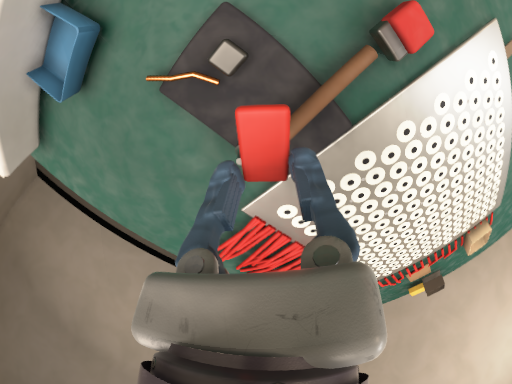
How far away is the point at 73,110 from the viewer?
9.00 inches

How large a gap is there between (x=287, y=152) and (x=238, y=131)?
29 mm

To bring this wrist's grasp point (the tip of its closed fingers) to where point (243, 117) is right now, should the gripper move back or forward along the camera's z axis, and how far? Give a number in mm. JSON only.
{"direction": "back", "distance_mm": 28}

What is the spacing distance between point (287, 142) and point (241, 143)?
2.5 centimetres

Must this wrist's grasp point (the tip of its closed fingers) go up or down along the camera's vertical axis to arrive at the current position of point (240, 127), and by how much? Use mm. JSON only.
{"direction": "up", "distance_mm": 19}

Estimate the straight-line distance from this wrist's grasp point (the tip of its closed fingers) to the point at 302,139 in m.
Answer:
0.150

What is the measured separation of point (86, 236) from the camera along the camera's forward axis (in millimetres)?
1681

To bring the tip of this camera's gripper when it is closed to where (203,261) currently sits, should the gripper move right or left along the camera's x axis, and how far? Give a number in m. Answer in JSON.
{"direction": "left", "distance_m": 0.027}

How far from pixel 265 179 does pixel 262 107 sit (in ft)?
0.146

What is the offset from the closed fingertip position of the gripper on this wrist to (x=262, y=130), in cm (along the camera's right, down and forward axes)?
(-0.3, -1.8, -2.3)

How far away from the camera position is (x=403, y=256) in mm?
464

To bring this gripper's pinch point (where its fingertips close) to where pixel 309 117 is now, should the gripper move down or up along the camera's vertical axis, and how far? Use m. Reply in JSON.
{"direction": "up", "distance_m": 0.068}

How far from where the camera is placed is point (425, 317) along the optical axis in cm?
113.7

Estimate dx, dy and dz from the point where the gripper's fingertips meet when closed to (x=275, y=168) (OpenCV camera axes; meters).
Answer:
(0.005, 0.000, -0.007)

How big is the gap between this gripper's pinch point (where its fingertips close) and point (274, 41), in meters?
0.154

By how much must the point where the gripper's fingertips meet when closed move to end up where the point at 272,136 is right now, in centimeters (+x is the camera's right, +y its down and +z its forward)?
(0.3, -1.5, -2.1)

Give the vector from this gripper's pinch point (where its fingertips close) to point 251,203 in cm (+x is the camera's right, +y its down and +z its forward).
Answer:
(-1.4, 3.4, 22.1)

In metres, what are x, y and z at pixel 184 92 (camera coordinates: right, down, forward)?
(-0.088, -0.122, 0.213)

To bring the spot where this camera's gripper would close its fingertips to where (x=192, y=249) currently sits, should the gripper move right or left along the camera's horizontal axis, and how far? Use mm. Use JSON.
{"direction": "left", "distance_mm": 33}

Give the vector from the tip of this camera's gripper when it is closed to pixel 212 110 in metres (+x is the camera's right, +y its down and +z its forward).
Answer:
(-0.060, -0.087, 0.108)
